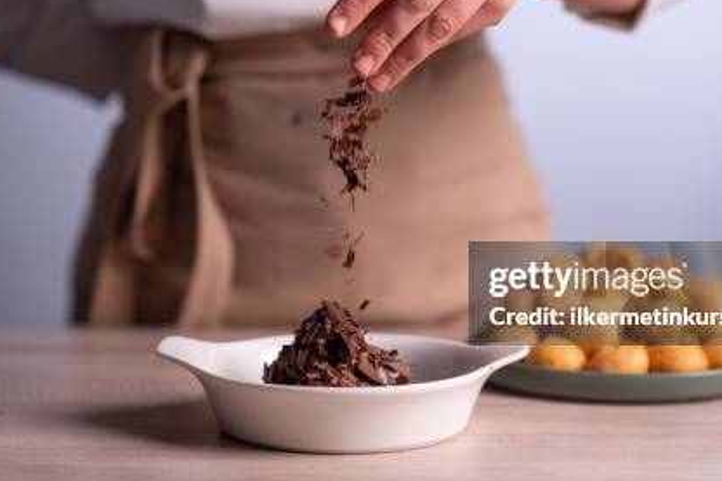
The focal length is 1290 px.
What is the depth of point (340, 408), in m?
0.91
